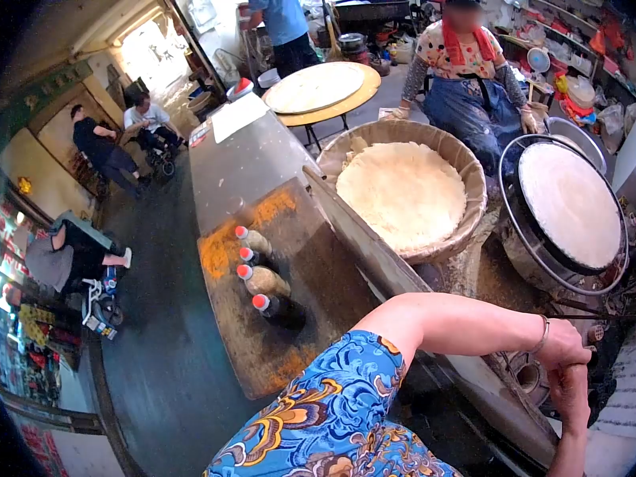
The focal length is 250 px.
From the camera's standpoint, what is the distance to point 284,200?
797 millimetres

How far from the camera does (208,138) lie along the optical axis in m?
1.270

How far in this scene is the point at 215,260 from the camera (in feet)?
2.507

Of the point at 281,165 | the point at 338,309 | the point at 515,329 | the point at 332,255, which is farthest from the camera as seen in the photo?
the point at 281,165

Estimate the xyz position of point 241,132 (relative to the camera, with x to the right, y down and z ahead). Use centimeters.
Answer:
(-41.1, -55.7, 116.5)

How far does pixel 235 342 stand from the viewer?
620 mm

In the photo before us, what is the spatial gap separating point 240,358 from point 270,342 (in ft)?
0.350

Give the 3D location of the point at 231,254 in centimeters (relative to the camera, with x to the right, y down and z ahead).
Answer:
(-28.3, 5.2, 75.9)

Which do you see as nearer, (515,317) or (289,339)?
(515,317)

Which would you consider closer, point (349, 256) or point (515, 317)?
point (515, 317)

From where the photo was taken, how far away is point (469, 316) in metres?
0.242

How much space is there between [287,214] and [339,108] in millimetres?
708

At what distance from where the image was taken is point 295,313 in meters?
0.613

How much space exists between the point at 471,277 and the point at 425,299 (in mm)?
1025

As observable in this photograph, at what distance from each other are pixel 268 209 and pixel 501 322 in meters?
0.718

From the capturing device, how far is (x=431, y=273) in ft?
3.841

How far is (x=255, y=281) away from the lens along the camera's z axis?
1.746ft

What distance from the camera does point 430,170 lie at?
1.072m

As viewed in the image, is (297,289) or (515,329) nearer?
(515,329)

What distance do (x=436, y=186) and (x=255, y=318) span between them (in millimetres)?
939

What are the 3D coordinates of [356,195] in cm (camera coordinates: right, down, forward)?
(17.8, -19.8, 111.0)

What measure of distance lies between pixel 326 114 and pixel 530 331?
1219mm

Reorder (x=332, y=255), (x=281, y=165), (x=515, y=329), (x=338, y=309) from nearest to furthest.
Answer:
(x=515, y=329) → (x=338, y=309) → (x=332, y=255) → (x=281, y=165)
